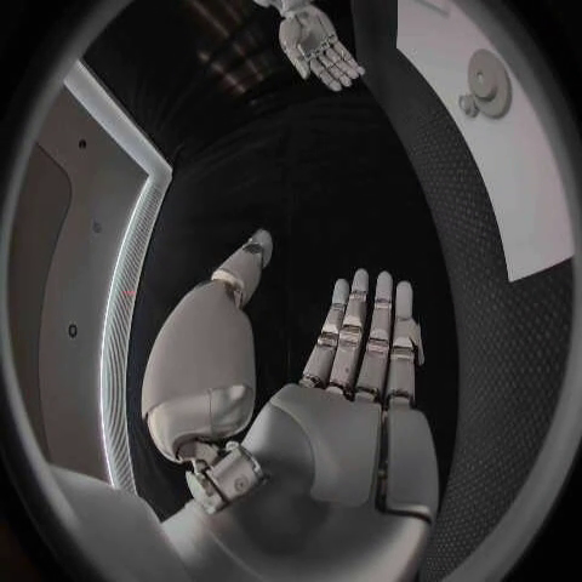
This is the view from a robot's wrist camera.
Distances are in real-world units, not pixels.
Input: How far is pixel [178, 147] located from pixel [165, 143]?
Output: approx. 0.138 meters
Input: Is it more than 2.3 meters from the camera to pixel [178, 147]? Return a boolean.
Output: false
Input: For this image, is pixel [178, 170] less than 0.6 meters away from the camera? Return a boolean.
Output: false
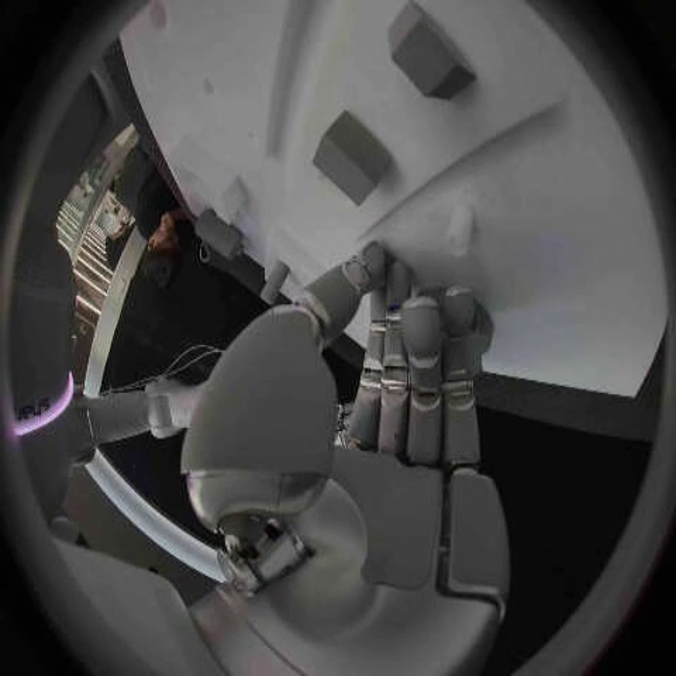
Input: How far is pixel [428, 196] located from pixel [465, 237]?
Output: approx. 0.021 meters
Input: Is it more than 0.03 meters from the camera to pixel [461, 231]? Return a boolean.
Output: true
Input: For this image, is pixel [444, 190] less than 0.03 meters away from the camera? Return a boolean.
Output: false
